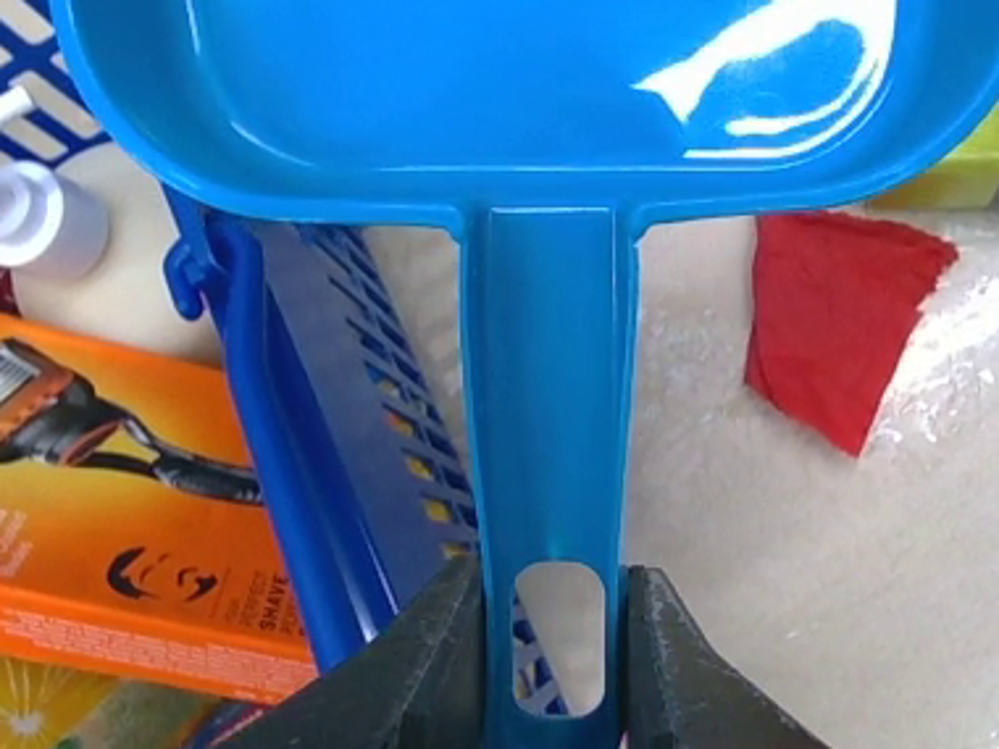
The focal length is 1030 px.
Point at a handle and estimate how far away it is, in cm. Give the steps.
Pixel: (550, 274)
Edge pixels: (480, 508), (622, 513)
Apparent size = sqrt((622 - 480)^2 + (513 - 508)^2) = 142 px
True size ≈ 1.8 cm
Depth = focal length * true size / apparent size = 1030 * 1.8 / 142 = 13.1 cm
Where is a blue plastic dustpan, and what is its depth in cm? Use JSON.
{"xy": [542, 17], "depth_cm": 13.4}
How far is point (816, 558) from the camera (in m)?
0.38
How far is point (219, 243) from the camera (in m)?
0.21
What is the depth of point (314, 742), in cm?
8.2
